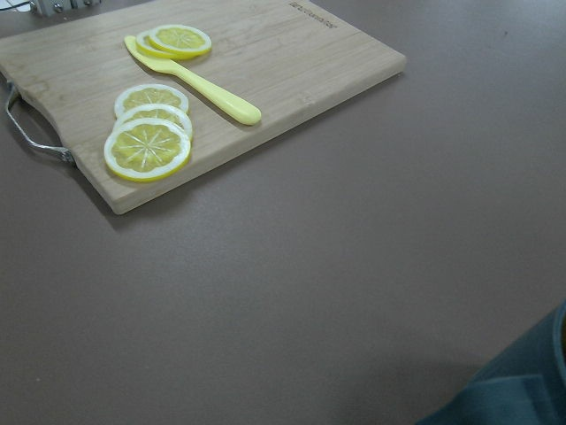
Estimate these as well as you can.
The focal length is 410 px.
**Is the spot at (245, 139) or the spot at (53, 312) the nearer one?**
the spot at (53, 312)

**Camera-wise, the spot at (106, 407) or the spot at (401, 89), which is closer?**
the spot at (106, 407)

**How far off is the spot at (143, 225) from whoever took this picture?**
27.8 centimetres

